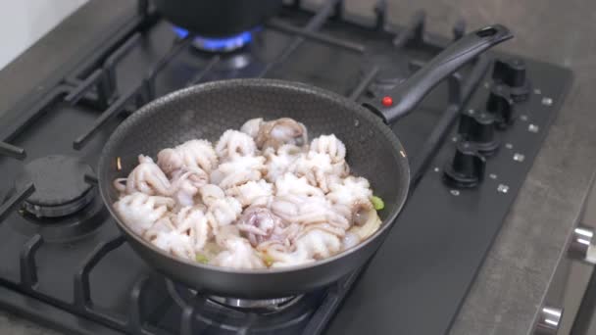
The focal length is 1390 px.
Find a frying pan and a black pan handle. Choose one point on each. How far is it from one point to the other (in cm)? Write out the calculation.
Frying pan: at (319, 119), depth ≈ 133.7 cm
Black pan handle: at (435, 71), depth ≈ 131.9 cm
Offset across the image ≈ 11.9 cm
Depth offset = 133.7 - 131.9 = 1.8 cm
Total distance = √(offset across the image² + depth offset²) = √(11.9² + 1.8²) = 12.0 cm
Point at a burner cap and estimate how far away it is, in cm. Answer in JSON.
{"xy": [56, 185], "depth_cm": 131.7}
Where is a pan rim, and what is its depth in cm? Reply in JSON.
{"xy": [254, 81], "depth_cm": 133.0}
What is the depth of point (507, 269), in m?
1.281
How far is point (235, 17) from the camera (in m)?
1.440
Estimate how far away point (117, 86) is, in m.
1.473
